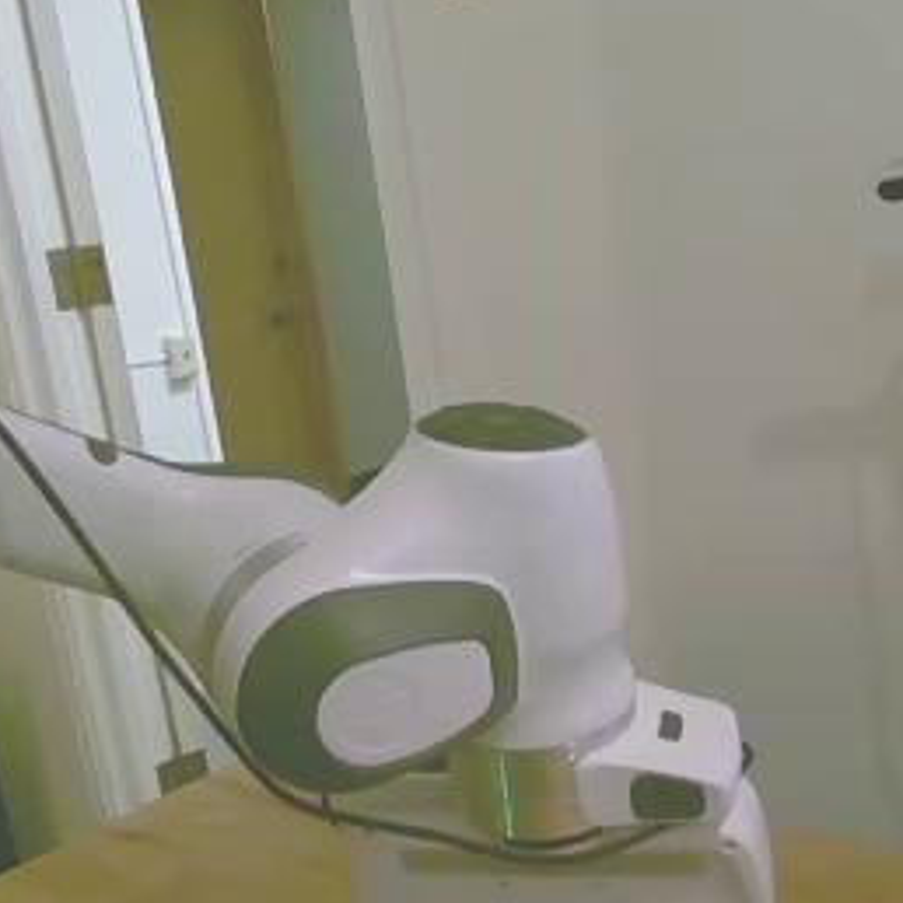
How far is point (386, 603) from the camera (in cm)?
50.4
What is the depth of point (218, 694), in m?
0.53
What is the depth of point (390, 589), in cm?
50.8
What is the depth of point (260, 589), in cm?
51.6
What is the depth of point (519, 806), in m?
0.58
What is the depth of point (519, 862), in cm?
63.0
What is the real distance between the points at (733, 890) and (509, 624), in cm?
17.7
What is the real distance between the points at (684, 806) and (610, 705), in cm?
5.3
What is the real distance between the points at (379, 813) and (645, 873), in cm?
12.3
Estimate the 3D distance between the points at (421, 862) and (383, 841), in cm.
2.1
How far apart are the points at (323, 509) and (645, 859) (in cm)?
21.1
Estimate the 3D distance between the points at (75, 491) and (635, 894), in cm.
30.0
